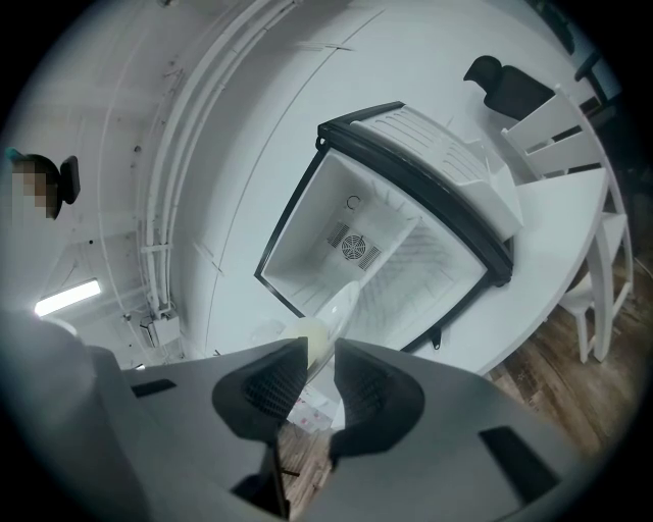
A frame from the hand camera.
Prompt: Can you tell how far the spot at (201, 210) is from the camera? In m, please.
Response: Its depth is about 1.423 metres.

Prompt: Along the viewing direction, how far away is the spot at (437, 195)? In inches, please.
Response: Maybe 8.1 inches.

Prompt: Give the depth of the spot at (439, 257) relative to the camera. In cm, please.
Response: About 41.4 centimetres.

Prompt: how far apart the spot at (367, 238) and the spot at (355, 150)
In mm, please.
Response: approx 293 millimetres

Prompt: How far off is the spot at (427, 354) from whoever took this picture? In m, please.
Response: Roughly 0.284 metres.

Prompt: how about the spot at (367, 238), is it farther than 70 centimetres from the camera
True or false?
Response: False.

